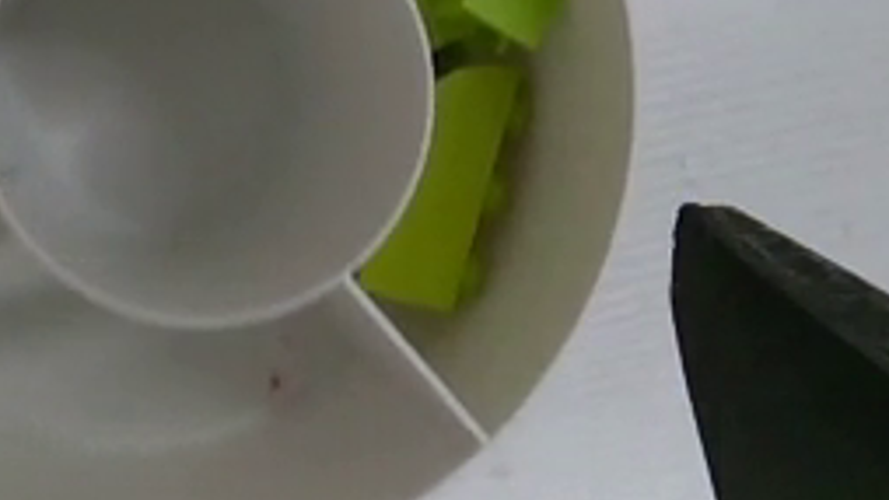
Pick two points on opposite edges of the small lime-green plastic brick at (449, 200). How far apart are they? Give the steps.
Physical span: about 4.6 cm
Edges: (409, 301), (505, 65)
Span in pixels = sqrt((505 - 409)^2 + (301 - 65)^2) = 255 px
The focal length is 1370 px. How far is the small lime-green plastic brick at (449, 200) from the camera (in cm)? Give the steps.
Depth = focal length * physical span / span in pixels = 1370 * 4.6 / 255 = 24.7 cm
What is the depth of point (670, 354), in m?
0.325
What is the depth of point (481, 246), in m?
0.250
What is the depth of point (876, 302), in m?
0.110
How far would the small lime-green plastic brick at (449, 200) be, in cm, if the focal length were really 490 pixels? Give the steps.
Depth = focal length * physical span / span in pixels = 490 * 4.6 / 255 = 8.8 cm
